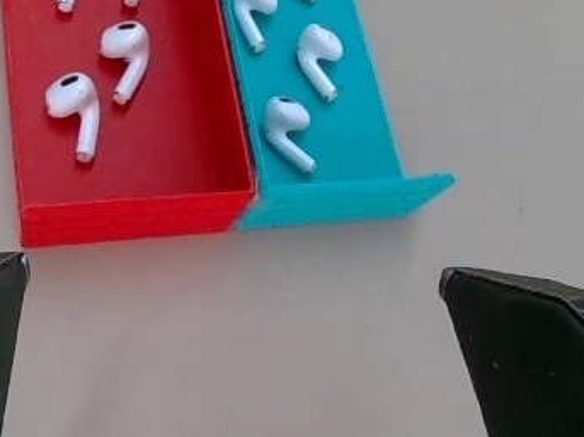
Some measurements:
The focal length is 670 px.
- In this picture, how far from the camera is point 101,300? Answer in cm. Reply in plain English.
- It's 21.3 cm away.
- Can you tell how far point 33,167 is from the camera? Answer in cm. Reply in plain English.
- Close to 21.8 cm.
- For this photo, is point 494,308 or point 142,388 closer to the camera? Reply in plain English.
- Point 494,308, by the look of it.
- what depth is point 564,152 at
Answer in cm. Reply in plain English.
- 30.7 cm from the camera.
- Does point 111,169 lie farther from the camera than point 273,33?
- No
